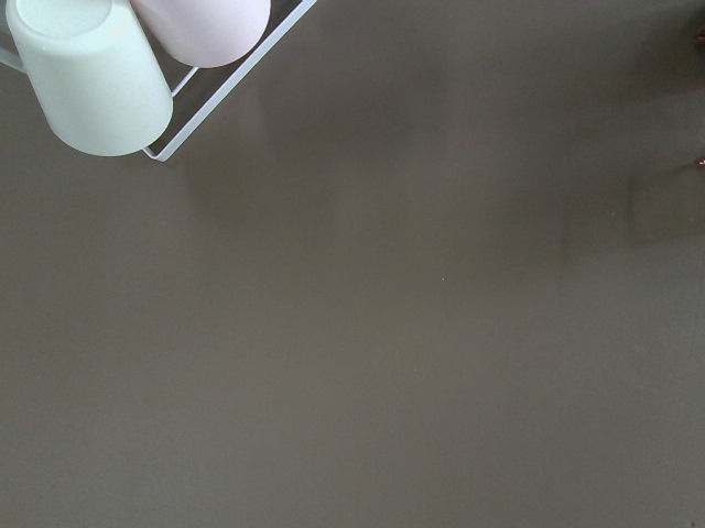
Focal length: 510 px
**Figure out whether point (102,58) or the cup rack near (229,84) is nearer the camera.**
point (102,58)

**What's the distance to point (582,88) from the camera position? Give it in cm. No need to be exact.**
37 cm

**is the camera less than 25 cm away from point (534,473)**
no

**Tell me the distance between the camera and point (201,395). Give it in cm. No need to be exact.**
41 cm

**I'm wondering how far point (102,58) is from the cup rack near (229,84). Give it in cm. No need to be exact.**
17 cm

**What is the distance between the camera and point (375,164)? Give it in cm. No need to be exact.**
39 cm

